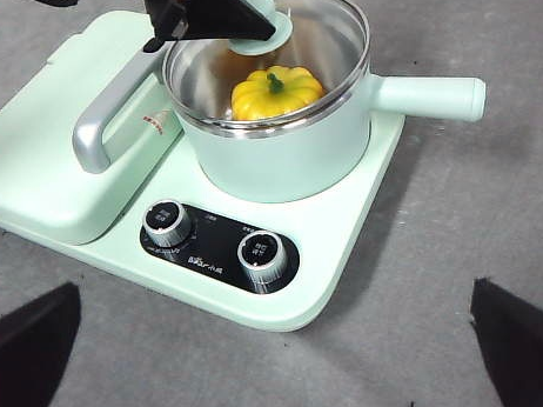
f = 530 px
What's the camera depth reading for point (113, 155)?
The depth is 42.7 centimetres.

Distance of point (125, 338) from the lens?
Roughly 43.7 centimetres.

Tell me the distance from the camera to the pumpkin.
Its depth is about 42.0 centimetres.

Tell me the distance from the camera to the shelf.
The camera can't see the shelf from here.

